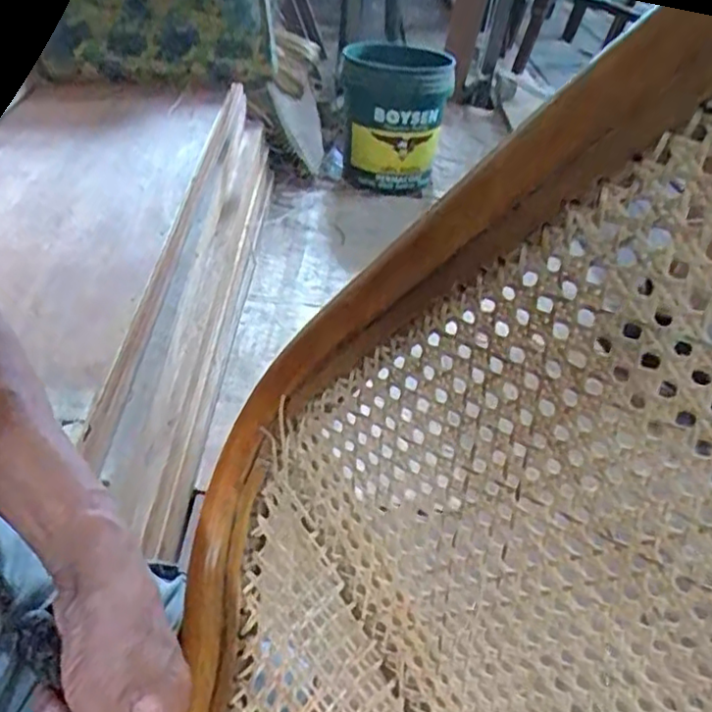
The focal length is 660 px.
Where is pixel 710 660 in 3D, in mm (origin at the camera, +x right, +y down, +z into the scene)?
(149, 128, 276)

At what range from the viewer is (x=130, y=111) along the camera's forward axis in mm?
1195

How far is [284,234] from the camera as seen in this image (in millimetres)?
1592

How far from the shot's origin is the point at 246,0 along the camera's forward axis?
53.61 inches

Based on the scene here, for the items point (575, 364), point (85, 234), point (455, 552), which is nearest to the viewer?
point (575, 364)

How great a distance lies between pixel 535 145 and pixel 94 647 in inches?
12.14

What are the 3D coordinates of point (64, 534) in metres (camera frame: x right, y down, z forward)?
(-0.160, 0.098, 0.360)

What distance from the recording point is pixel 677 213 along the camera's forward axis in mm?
231

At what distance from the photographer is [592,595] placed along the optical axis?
30.3 centimetres

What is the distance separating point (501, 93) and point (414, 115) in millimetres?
1090

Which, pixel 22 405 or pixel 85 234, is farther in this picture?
pixel 85 234

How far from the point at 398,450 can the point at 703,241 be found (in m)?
0.188

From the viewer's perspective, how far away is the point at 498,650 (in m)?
0.349

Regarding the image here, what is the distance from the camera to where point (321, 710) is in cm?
41.1

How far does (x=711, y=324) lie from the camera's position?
0.234 metres

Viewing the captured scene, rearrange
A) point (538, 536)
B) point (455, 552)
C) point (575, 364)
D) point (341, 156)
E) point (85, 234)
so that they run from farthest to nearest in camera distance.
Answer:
point (341, 156) > point (85, 234) > point (455, 552) > point (538, 536) > point (575, 364)

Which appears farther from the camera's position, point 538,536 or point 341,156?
point 341,156

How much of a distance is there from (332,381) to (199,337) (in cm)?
64.6

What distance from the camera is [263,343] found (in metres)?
1.223

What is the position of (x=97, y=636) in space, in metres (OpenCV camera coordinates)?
(-0.127, 0.138, 0.322)

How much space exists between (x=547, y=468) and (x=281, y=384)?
0.577ft

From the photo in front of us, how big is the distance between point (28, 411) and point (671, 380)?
0.332 meters
